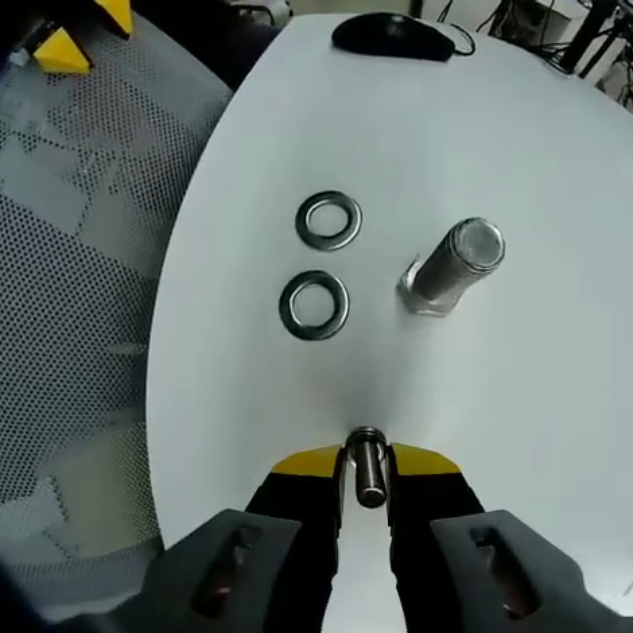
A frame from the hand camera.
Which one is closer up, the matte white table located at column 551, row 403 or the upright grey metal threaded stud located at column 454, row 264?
The nearer one is the upright grey metal threaded stud.
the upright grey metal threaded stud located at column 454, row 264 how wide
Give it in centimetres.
About 1.7 cm.
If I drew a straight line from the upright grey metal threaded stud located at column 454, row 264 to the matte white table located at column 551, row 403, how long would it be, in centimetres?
Looks like 12.2 cm.
